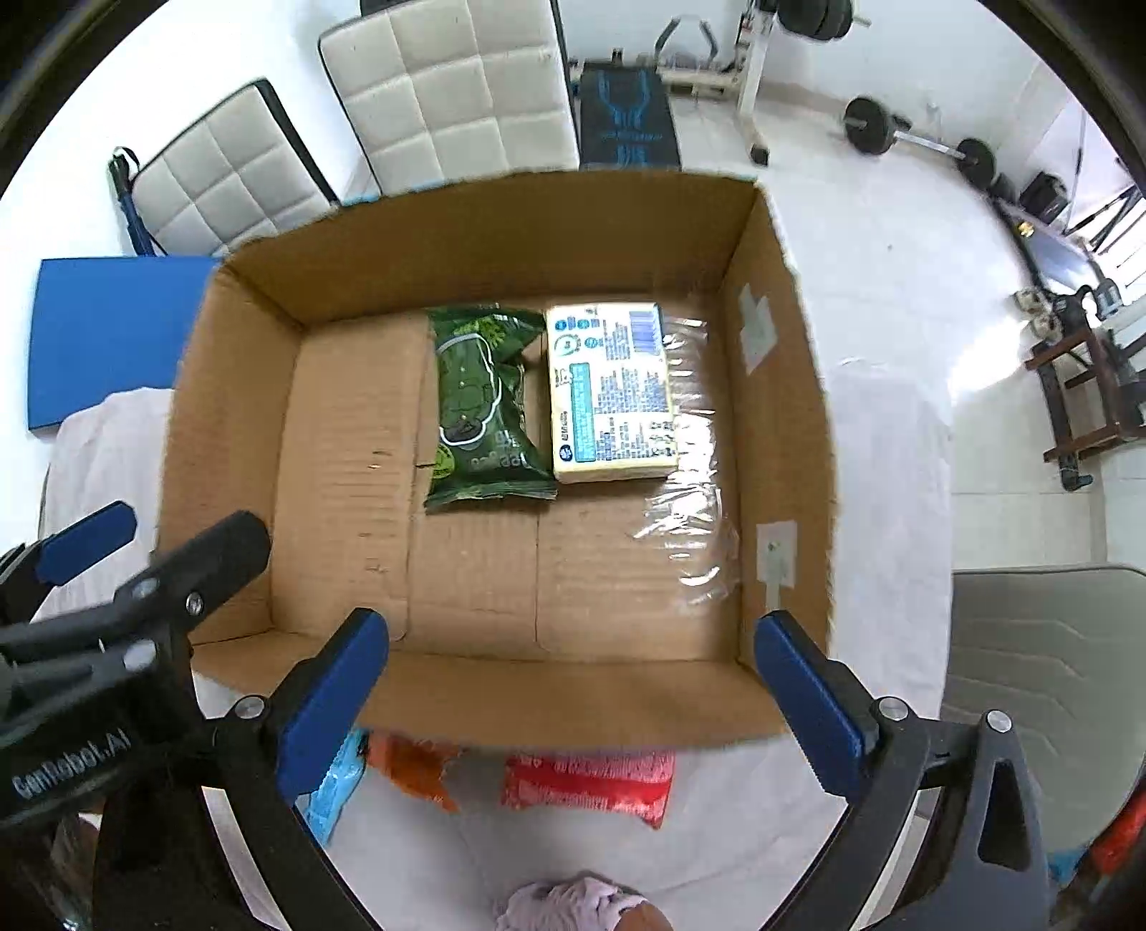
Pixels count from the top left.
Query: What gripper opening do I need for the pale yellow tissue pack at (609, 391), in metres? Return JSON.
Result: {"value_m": 0.061}
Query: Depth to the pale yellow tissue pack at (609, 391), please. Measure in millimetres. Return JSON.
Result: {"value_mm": 215}
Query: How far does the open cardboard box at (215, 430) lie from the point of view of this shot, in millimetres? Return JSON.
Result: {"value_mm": 218}
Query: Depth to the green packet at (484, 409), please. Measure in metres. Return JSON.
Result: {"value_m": 0.228}
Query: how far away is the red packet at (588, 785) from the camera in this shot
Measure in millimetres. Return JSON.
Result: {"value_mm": 217}
